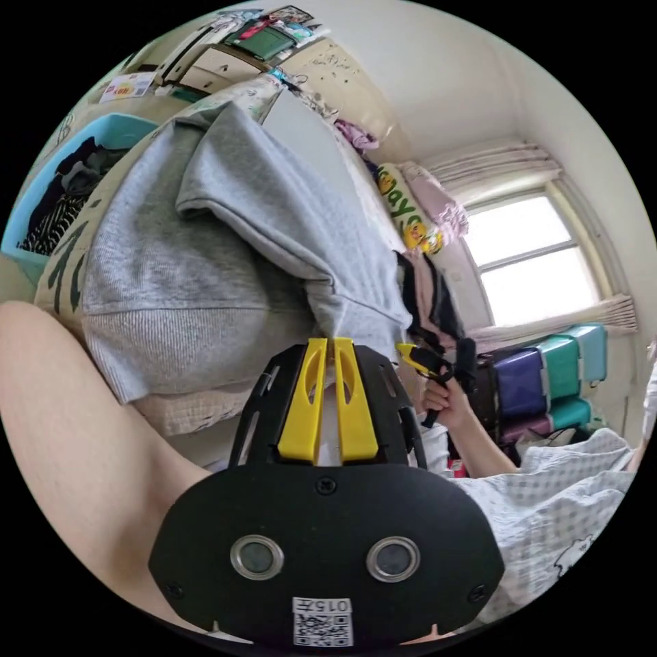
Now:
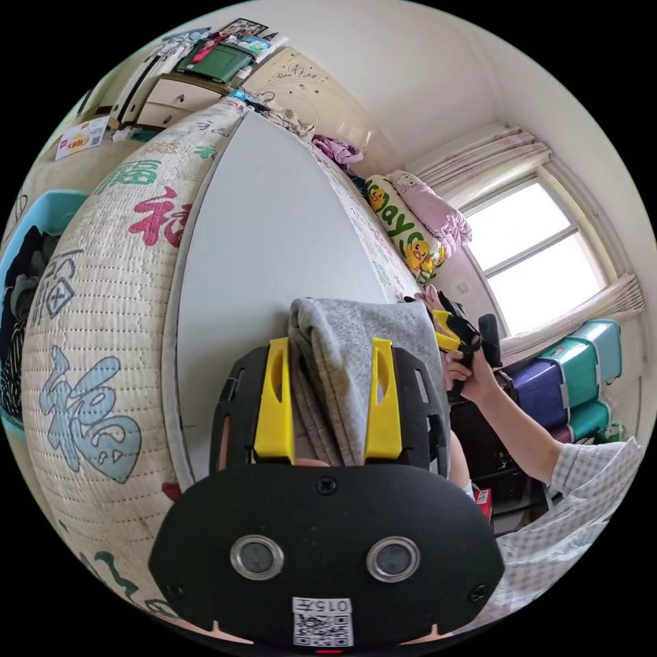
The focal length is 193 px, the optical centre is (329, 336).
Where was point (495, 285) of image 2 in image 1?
[488, 280]
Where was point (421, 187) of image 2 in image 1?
[427, 177]
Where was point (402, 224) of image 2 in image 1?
[405, 206]
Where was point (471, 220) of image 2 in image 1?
[473, 217]
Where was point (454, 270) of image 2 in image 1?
[449, 259]
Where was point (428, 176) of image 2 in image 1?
[439, 173]
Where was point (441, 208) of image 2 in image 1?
[443, 198]
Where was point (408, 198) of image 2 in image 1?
[414, 185]
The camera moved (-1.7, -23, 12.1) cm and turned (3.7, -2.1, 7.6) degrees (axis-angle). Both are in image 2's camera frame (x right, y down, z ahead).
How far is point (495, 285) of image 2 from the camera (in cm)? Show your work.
Same point in image 1: (488, 280)
Lens distortion: too large to triangulate
Depth ≈ 172.0 cm
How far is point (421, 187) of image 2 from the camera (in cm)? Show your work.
Same point in image 1: (427, 177)
Lens distortion: too large to triangulate
Depth ≈ 128.6 cm
